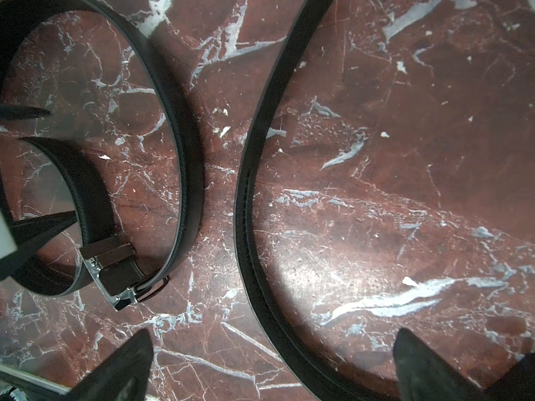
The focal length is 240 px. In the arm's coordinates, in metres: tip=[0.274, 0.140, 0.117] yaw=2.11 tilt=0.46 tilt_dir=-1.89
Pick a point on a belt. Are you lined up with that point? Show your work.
Belt: at (5, 26)
Where the gripper would land: (313, 253)
Offset right in the image ~ -0.309 m
Offset up in the image ~ 0.196 m
Image right, in the arm's axes = (cos(yaw), sin(yaw)) = (cos(2.11), sin(2.11)) = (-0.513, 0.858)
Image up, in the arm's axes = (-sin(yaw), cos(yaw)) = (-0.858, -0.513)
Move = offset right * image right + offset up * image up = -0.309 * (-0.513, 0.858) + 0.196 * (-0.858, -0.513) = (-0.010, -0.366) m
Target = tip + move = (0.274, 0.140) + (-0.010, -0.366) = (0.264, -0.226) m
Length of the move = sqrt((-0.010)**2 + (-0.366)**2) = 0.366 m
Lined up (within 0.02 m)? 0.366 >= 0.02, so no
